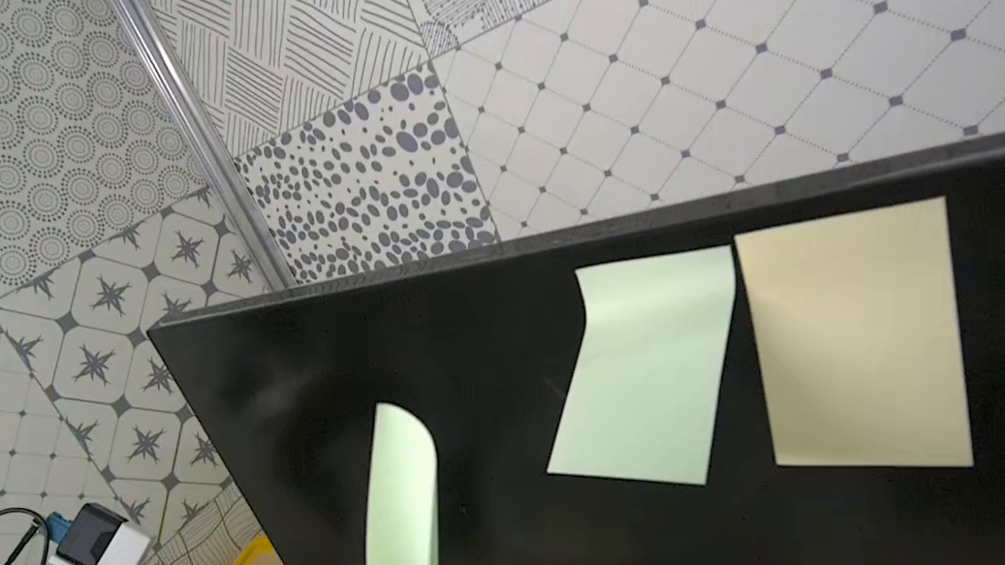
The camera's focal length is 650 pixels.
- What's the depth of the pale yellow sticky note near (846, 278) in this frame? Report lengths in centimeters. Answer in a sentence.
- The depth is 19.4 cm.
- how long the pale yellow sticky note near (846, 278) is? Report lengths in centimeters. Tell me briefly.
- Around 7.6 cm long.
